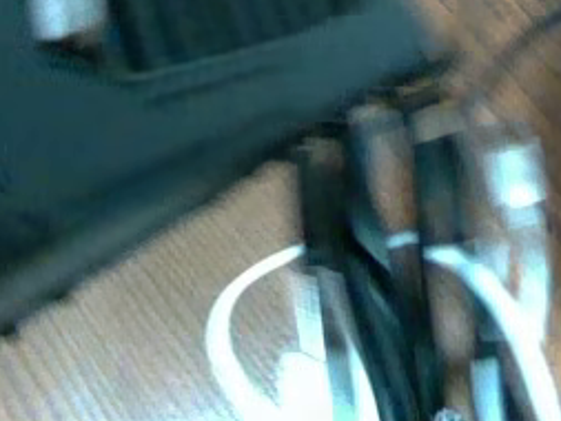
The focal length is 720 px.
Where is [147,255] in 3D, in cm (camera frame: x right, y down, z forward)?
(-4.9, 1.8, 28.7)

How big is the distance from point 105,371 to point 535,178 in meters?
0.17

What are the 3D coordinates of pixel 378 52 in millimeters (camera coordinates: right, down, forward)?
(13, -20, 91)

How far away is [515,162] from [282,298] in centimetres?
9.5

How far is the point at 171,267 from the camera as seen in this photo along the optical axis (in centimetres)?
28.2

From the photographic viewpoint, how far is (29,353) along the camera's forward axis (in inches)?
11.77

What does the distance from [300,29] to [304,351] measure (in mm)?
181

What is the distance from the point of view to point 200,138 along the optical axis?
71 mm

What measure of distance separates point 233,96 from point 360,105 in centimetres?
1.9

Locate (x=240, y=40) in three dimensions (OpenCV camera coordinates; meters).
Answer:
(-0.004, -0.018, 0.081)

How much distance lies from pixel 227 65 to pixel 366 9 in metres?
0.02

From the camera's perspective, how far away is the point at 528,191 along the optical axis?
9.15 inches

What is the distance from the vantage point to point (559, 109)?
0.23 meters

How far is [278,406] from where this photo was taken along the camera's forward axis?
252mm

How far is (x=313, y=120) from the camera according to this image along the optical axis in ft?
0.27

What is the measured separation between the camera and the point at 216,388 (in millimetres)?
263

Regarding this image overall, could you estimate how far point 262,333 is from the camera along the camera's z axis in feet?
0.86
